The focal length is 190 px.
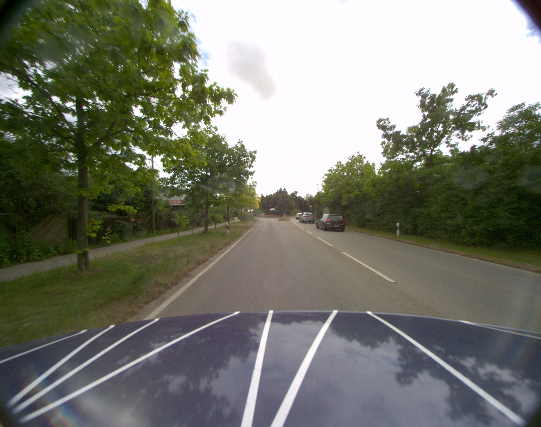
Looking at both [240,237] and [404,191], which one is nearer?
[240,237]

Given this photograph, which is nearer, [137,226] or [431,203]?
[431,203]

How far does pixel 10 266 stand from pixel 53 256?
1.29 metres

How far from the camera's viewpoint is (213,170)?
11.1 meters

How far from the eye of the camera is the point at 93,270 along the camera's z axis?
199 inches

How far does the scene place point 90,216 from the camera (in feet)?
31.4

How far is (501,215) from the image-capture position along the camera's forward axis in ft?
24.2

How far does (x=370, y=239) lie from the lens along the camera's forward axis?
41.7ft

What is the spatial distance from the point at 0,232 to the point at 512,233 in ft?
63.1

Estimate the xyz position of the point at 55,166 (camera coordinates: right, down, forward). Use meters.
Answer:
(-6.23, -1.43, 5.48)

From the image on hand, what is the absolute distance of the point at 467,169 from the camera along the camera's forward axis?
9.58 meters

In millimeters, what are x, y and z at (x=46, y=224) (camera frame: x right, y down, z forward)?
(-10231, 394, 8632)

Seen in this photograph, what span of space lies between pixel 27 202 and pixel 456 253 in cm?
1829

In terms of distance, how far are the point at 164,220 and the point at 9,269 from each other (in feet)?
33.8

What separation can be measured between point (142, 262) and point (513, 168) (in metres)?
14.4

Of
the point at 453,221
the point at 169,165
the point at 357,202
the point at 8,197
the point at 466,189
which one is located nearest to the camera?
the point at 169,165

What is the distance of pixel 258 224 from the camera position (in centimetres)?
2628

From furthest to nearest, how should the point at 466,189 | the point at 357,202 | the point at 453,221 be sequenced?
1. the point at 357,202
2. the point at 453,221
3. the point at 466,189

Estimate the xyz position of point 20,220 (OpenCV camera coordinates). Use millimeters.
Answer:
(-9998, 189, 7574)

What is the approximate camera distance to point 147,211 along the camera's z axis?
53.3 feet

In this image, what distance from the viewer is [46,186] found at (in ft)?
24.6

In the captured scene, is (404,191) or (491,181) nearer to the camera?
(491,181)

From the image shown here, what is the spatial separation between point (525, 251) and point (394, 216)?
6.71 m
